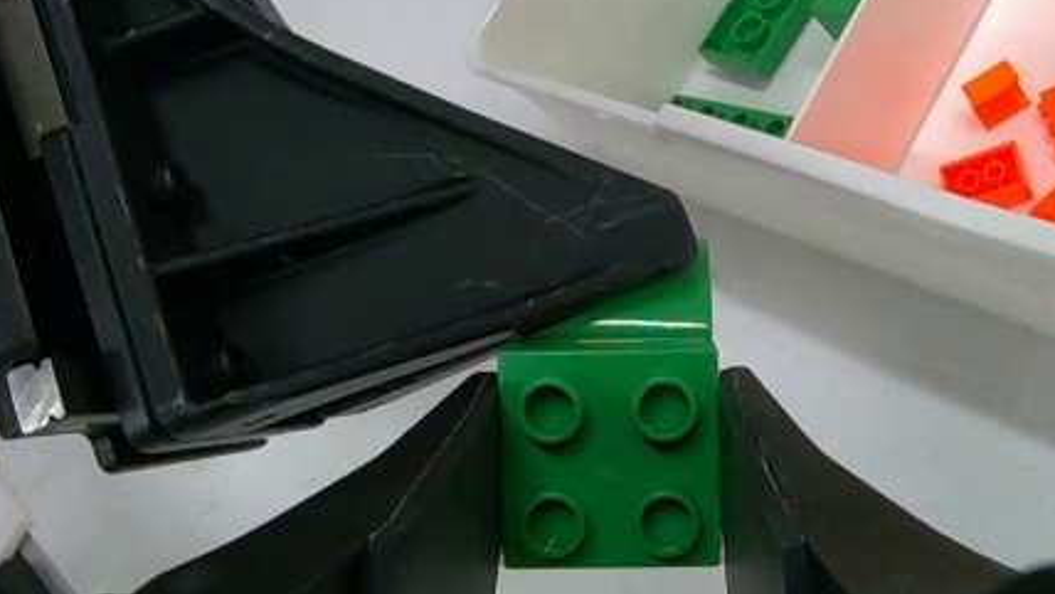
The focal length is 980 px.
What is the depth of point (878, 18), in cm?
28.1
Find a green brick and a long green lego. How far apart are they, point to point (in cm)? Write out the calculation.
Green brick: at (760, 23), depth ≈ 37.4 cm
Long green lego: at (612, 393), depth ≈ 13.6 cm
Gap across the image ≈ 12.1 cm
Depth gap = 37.4 - 13.6 = 23.8 cm
Total distance = √(gap across the image² + depth gap²) = √(12.1² + 23.8²) = 26.7 cm
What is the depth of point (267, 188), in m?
0.151
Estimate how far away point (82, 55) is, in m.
0.142
